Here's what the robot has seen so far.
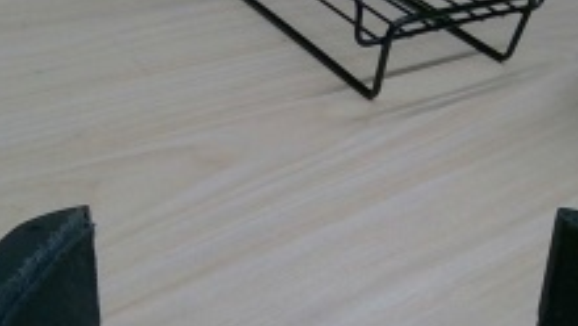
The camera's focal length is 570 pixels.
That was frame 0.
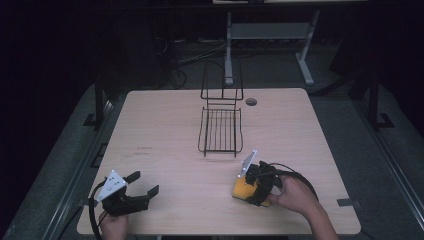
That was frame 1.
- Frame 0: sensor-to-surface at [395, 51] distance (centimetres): 35
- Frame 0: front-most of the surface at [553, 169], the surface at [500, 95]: surface at [553, 169]
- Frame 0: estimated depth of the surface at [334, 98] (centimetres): 30
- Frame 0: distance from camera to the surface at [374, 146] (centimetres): 27
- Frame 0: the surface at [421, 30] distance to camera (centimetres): 32
